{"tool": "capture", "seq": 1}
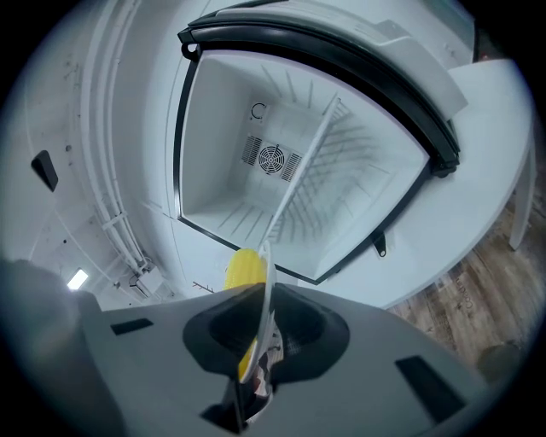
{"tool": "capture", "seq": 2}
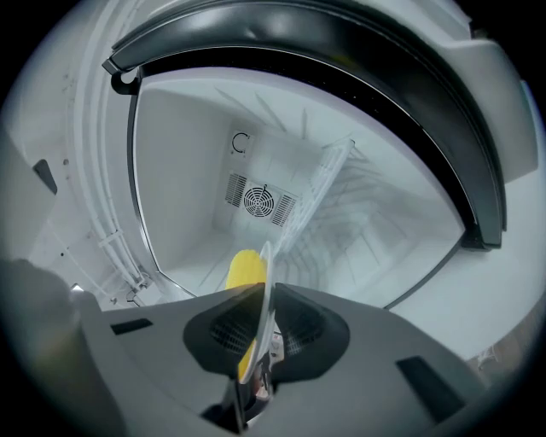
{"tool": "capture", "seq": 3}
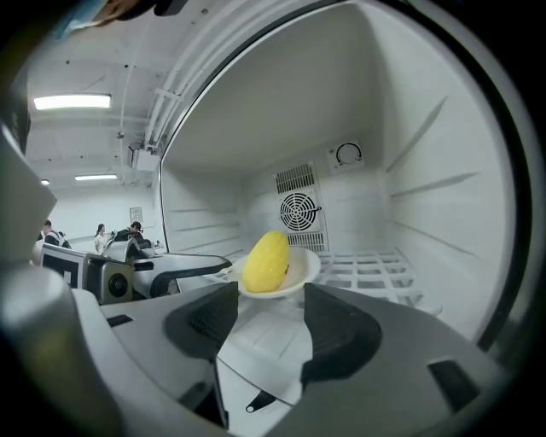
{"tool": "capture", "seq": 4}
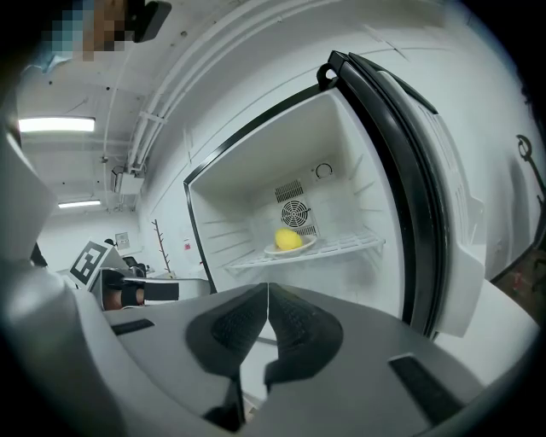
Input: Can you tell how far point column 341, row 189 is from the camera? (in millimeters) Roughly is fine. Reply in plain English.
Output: Maybe 326 millimetres.
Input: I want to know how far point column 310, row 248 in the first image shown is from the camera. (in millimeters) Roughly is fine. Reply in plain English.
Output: That's 401 millimetres.
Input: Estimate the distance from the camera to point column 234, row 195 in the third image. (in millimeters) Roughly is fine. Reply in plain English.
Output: The depth is 358 millimetres.
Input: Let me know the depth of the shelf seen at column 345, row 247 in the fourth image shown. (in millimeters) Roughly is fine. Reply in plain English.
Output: It's about 195 millimetres away.
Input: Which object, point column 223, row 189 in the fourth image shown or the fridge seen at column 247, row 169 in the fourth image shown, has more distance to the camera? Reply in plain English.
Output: Point column 223, row 189 in the fourth image shown is further.
